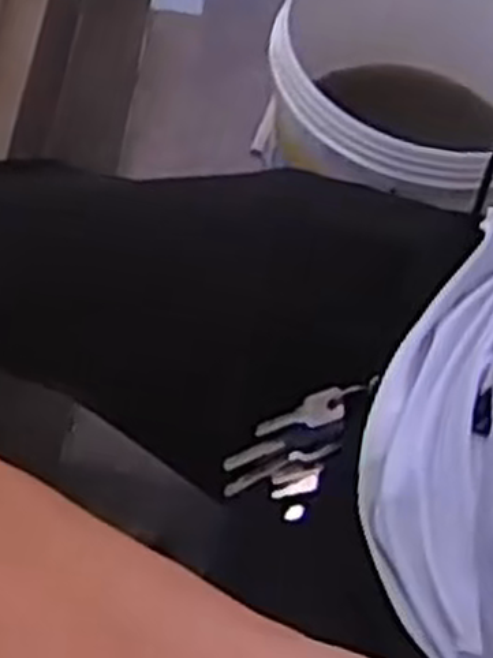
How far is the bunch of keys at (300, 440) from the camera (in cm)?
63.2
